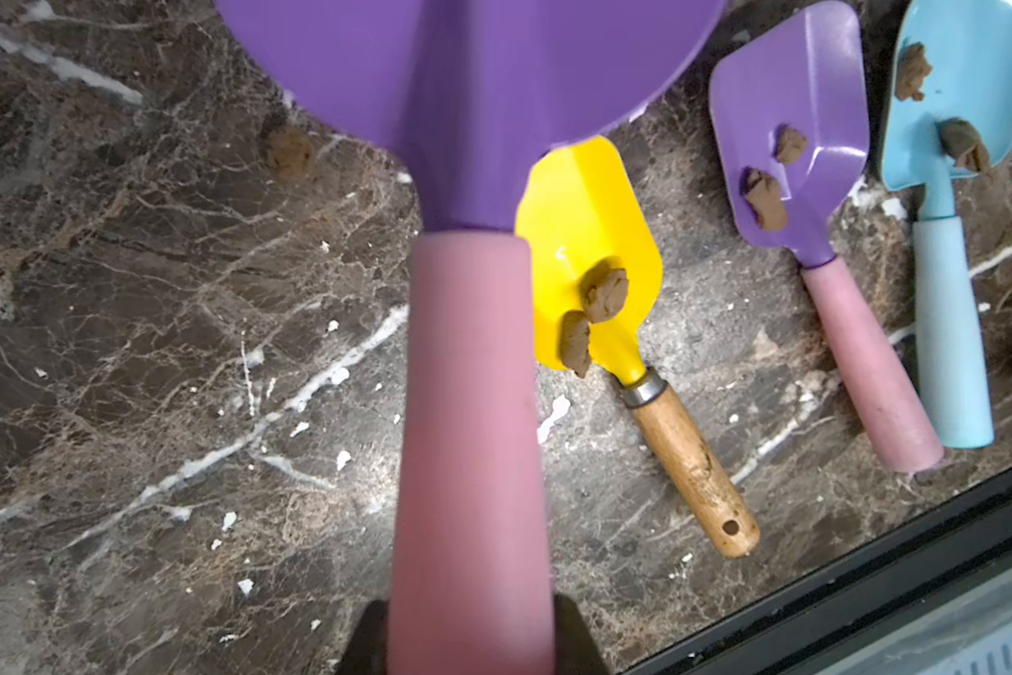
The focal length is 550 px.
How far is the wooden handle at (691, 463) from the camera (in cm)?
23.7
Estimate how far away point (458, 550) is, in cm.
6.7
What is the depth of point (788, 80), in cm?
23.1
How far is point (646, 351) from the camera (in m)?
0.258
